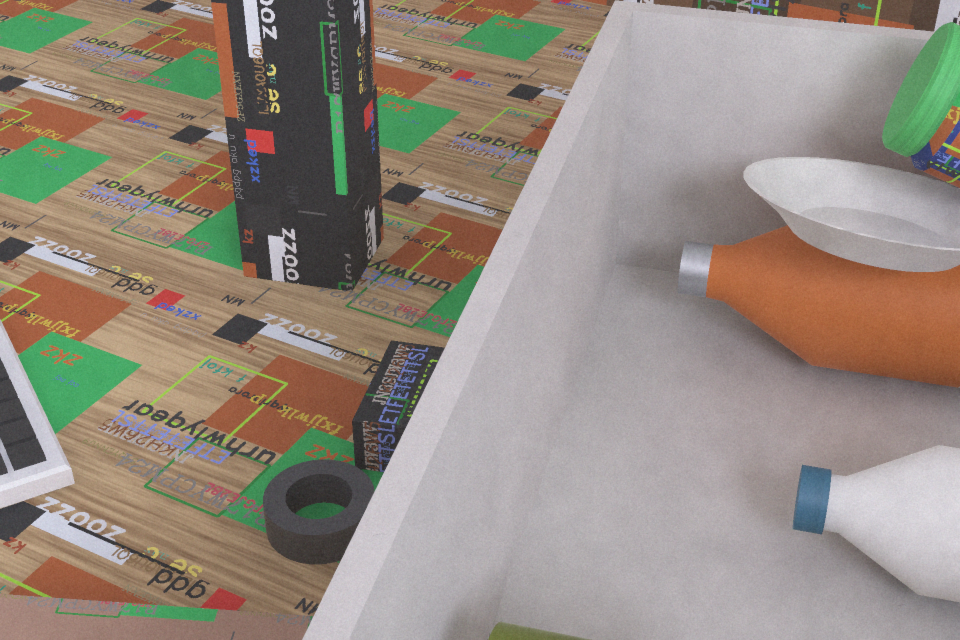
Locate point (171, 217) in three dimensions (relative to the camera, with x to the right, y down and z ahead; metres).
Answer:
(-0.206, -0.068, 0.897)

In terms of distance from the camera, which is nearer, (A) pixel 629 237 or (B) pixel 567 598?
(B) pixel 567 598

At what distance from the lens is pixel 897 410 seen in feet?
2.373

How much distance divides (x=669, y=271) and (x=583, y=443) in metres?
0.178

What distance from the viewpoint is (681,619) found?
601 millimetres

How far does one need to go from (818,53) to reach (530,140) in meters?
0.294

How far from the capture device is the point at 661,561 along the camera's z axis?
630 millimetres

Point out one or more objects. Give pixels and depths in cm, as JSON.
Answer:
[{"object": "plate", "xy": [864, 211], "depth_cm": 71.1}]

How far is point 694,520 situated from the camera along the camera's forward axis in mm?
653

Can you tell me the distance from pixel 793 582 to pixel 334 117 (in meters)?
0.354

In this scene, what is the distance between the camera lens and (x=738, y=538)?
0.643 meters

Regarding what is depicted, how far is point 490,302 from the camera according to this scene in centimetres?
51.0

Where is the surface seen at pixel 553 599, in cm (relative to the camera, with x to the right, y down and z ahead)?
(3.3, 12.7, 61.1)

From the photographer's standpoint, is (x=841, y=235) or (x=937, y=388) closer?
(x=841, y=235)

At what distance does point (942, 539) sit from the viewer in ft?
1.876

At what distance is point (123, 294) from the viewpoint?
0.821 metres

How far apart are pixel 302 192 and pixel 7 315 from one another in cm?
19.2

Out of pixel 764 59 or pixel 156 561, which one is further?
pixel 764 59
